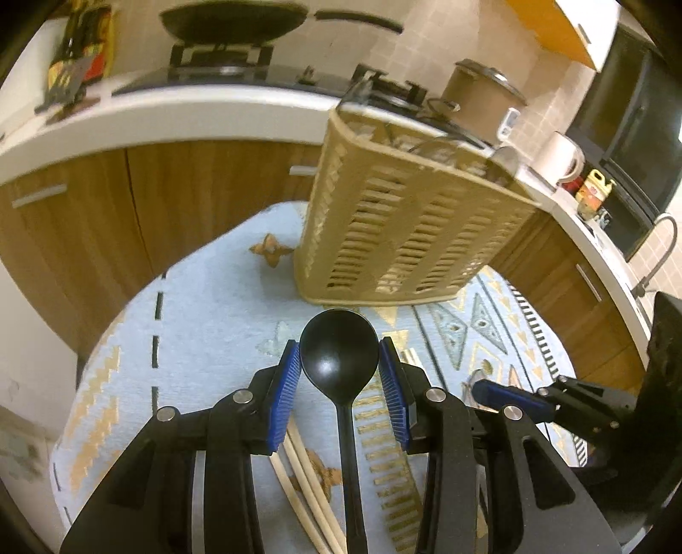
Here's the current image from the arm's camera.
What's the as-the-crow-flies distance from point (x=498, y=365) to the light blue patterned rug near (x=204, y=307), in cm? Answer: I'd say 29.9 centimetres.
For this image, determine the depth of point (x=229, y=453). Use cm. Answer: Point (x=229, y=453) sits about 5.4 centimetres away.
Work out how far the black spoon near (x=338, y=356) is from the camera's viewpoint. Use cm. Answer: Estimated at 11.5 centimetres.
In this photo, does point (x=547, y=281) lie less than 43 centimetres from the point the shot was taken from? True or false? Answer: False.
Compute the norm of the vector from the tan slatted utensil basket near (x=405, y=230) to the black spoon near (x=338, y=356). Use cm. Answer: roughly 9.8 centimetres
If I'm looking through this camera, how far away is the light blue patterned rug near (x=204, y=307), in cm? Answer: It's roughly 19.5 centimetres from the lens.
